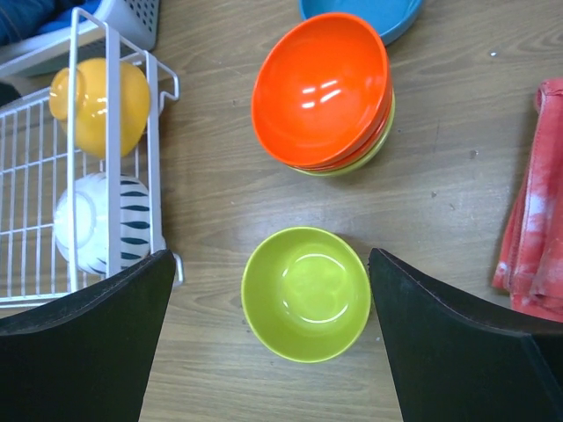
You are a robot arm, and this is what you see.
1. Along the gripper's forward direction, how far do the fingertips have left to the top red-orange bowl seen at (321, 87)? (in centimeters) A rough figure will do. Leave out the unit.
17
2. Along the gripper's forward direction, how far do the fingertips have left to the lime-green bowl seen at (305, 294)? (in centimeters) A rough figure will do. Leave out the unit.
7
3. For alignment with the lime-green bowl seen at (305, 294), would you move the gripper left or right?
right
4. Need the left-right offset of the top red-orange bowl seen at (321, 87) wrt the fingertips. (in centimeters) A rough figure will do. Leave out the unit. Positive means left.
-4
